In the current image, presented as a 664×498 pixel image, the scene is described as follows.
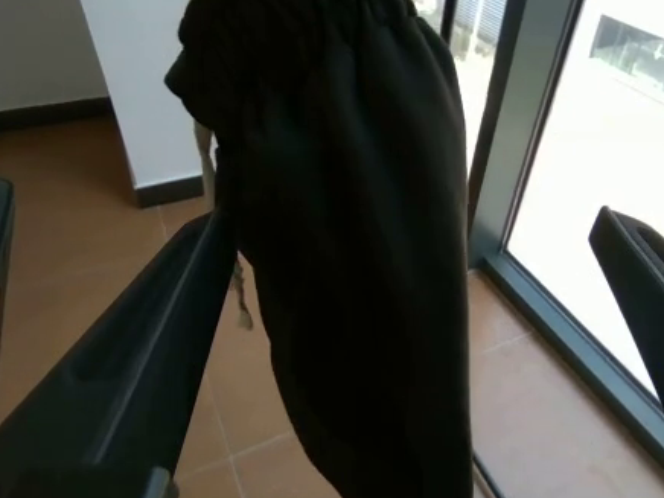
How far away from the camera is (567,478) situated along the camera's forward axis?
43.70 inches

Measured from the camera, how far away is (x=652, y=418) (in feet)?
3.80

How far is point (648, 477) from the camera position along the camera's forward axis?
3.585 ft

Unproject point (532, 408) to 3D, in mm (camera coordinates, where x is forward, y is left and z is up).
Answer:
(1246, -528, -421)

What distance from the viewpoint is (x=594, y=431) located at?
1.19 m

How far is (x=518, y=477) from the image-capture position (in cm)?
112.4

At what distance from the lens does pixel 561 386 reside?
1286mm

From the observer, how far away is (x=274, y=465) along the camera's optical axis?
1.19 m

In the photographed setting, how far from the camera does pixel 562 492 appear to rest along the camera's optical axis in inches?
42.87

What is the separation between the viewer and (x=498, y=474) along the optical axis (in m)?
1.13
